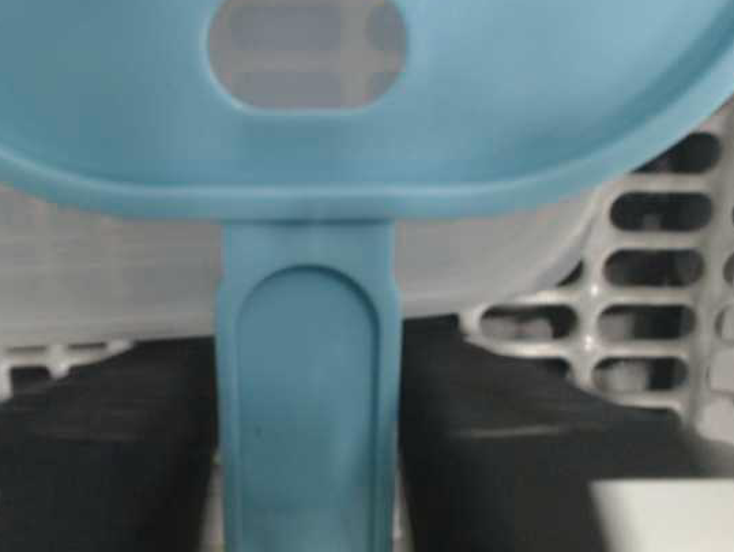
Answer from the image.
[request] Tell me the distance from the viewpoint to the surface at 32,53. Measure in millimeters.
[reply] around 122 mm
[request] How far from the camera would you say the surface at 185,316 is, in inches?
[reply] around 5.5 in
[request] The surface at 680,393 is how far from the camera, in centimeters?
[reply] around 21.7 cm
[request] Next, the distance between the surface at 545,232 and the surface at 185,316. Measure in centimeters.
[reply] around 5.8 cm
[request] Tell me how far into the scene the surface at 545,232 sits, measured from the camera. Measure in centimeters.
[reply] around 12.3 cm
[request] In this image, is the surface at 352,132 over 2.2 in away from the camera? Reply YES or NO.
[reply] YES
